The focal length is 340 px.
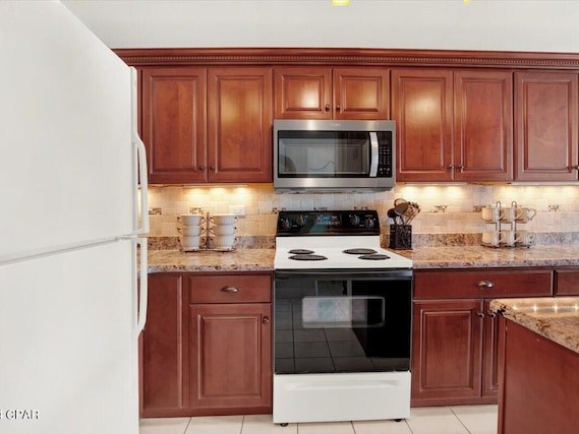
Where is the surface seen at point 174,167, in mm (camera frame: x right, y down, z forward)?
(-767, -333, 2244)

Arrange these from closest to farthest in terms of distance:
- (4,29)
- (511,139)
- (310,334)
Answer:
(4,29) < (310,334) < (511,139)

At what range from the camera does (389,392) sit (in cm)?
194

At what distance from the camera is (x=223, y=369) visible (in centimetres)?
196

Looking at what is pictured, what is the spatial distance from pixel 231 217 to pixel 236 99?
0.80 metres

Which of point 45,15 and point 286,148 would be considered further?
point 286,148

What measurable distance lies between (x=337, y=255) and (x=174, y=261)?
1.02 meters

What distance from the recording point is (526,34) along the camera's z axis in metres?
2.24

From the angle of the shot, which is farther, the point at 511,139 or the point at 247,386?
the point at 511,139

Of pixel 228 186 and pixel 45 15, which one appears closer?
pixel 45 15

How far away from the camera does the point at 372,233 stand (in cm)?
248

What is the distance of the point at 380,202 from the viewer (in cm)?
261

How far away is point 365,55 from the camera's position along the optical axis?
223 centimetres

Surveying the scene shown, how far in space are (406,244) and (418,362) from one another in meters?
0.82

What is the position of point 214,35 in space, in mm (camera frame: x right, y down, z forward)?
(-496, -1200, 2215)

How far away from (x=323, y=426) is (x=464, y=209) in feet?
6.20

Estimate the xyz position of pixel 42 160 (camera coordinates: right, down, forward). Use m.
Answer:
(-0.55, -0.13, 0.75)

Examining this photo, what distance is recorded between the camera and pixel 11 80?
67 centimetres

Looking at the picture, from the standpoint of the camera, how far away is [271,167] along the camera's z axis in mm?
2254

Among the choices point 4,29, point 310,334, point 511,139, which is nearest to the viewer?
point 4,29

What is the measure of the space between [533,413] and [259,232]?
6.34 ft

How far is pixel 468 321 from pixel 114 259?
6.38 ft

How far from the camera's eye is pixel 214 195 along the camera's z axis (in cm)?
256
